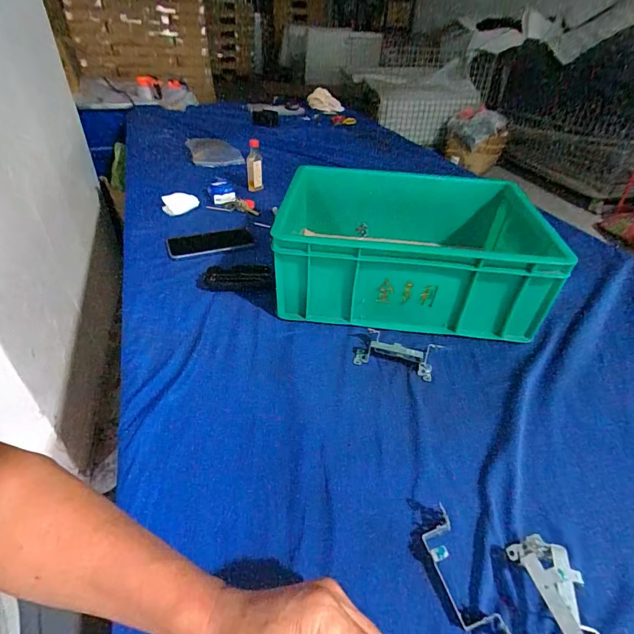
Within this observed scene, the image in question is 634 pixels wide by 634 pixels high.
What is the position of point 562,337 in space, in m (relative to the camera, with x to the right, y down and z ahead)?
(0.373, 0.031, 0.587)

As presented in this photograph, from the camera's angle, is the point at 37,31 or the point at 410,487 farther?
the point at 37,31

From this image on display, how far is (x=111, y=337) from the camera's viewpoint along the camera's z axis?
140.1 centimetres

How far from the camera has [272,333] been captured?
571 mm

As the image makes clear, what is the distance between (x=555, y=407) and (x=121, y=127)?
1518 millimetres

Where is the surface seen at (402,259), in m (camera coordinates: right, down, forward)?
(0.114, -0.076, 0.514)

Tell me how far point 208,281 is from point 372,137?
3.788 feet

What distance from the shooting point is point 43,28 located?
1041 mm

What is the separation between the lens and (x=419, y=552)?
34.8 centimetres

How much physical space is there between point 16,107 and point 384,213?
99.7cm

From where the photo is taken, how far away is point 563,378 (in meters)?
0.52

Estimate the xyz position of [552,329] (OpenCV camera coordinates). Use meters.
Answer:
(0.366, 0.019, 0.599)

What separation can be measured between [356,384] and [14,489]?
0.35m

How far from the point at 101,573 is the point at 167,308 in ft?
1.28

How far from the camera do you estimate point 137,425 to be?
0.43 meters

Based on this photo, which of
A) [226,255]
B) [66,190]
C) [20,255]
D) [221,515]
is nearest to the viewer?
[221,515]

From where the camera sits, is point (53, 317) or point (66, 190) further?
point (66, 190)

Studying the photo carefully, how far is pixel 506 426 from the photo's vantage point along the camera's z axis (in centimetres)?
45.6

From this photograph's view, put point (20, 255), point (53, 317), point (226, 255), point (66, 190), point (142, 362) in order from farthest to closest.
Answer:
point (66, 190) > point (53, 317) > point (20, 255) > point (226, 255) > point (142, 362)

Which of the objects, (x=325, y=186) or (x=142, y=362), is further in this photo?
(x=325, y=186)

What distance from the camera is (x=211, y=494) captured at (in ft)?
1.27

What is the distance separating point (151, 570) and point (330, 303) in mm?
385

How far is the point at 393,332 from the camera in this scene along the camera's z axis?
1.943 feet
